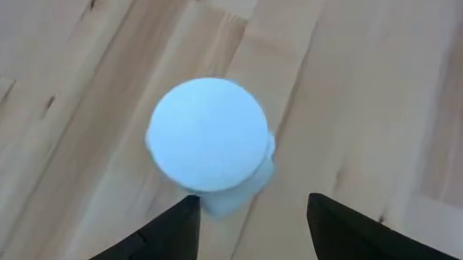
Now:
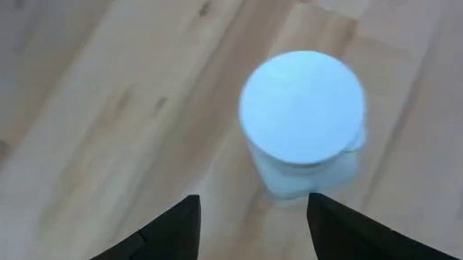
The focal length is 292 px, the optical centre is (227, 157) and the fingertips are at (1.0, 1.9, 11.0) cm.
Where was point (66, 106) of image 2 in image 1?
out of view
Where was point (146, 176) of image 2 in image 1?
[39, 180]
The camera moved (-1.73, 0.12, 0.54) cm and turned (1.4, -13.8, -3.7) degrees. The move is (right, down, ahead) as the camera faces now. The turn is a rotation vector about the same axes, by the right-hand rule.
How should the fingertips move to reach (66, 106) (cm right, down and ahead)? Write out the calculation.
In image 1: out of view, so can't triangulate
Depth ≈ 20.5 cm
Right of the camera = (x − centre x) × depth ÷ focal length = (66 − 227) × 20.5 ÷ 292 = -11.3 cm
Down from the camera = (y − centre y) × depth ÷ focal length = (106 − 157) × 20.5 ÷ 292 = -3.6 cm
Offset = (right, down, depth) − fingertips = (-11.3, -3.6, 20.5) − (1.0, 1.9, 11.0) = (-12.3, -5.5, 9.5) cm
Would closing now pinch that exact spot? no
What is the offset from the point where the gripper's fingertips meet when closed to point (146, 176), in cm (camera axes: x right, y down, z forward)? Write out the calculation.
In image 1: (39, 180)
Lens distortion: small, but the parallax is too slight for a reliable depth
Depth ≈ 18.3 cm
Right of the camera = (x − centre x) × depth ÷ focal length = (146 − 227) × 18.3 ÷ 292 = -5.1 cm
Down from the camera = (y − centre y) × depth ÷ focal length = (176 − 157) × 18.3 ÷ 292 = 1.2 cm
Offset = (right, down, depth) − fingertips = (-5.1, 1.2, 18.3) − (1.0, 1.9, 11.0) = (-6.1, -0.7, 7.3) cm
Would closing now pinch that exact spot? no
